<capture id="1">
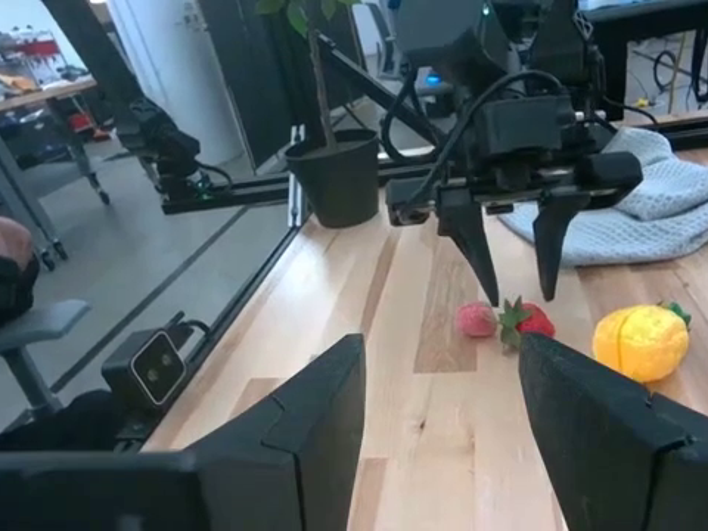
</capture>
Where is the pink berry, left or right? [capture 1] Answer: Right.
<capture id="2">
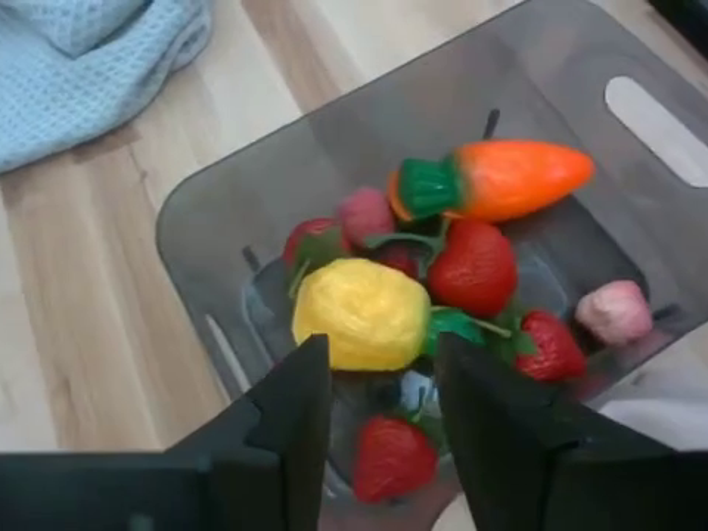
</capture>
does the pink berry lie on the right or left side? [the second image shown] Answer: Right.
